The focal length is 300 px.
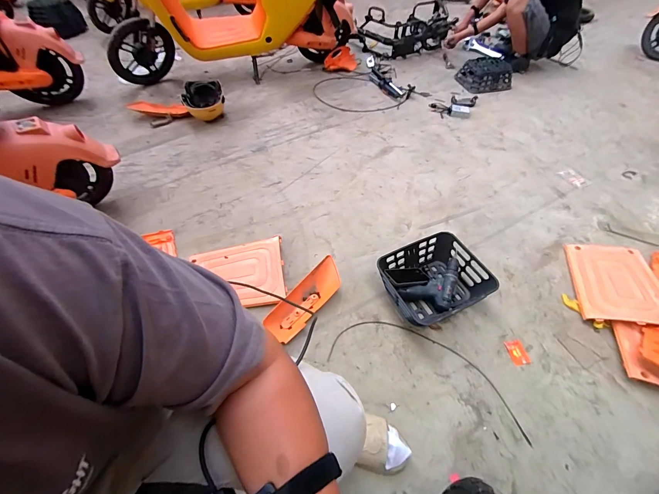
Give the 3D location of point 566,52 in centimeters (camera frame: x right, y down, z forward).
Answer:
(159.3, -130.5, 204.6)

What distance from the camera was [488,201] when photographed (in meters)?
1.273

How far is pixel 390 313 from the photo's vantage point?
97.8 cm

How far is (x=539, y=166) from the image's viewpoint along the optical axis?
1418 mm

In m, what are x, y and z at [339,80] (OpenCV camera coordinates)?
(0.061, -1.031, 1.882)

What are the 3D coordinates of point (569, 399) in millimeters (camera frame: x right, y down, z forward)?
(657, 418, 834)

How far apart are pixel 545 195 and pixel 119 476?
5.181 ft

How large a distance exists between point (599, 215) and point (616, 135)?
2.216 ft

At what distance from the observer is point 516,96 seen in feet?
5.917

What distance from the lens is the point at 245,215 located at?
3.951 ft

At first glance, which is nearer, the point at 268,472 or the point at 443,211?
the point at 268,472

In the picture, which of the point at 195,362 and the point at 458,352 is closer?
the point at 195,362

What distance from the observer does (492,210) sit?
124.3cm

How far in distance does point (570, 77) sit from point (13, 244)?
2.767 meters

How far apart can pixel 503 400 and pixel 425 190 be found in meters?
0.823

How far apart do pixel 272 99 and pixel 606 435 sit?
192.3cm

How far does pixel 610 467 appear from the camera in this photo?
0.736 m

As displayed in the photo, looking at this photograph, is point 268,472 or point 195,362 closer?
point 195,362

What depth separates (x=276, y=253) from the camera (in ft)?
3.463

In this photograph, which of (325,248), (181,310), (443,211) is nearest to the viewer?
(181,310)

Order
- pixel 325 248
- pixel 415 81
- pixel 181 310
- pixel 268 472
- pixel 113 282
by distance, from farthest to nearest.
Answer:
pixel 415 81
pixel 325 248
pixel 268 472
pixel 181 310
pixel 113 282

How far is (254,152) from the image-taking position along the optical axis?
143.6 centimetres

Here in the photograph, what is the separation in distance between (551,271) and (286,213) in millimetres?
987
